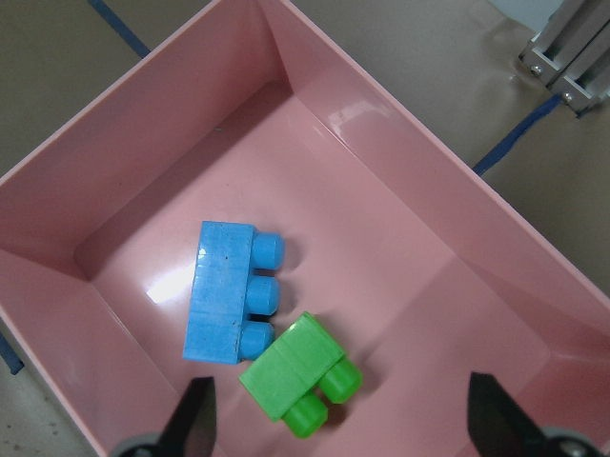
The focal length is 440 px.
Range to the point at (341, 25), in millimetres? It's 377 mm away.
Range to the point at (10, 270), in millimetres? It's 275 mm away.
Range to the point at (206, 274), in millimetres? It's 307 mm away.
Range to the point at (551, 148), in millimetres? It's 344 mm away.
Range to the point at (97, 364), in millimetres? It's 278 mm away.
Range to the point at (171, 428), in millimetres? It's 114 mm away.
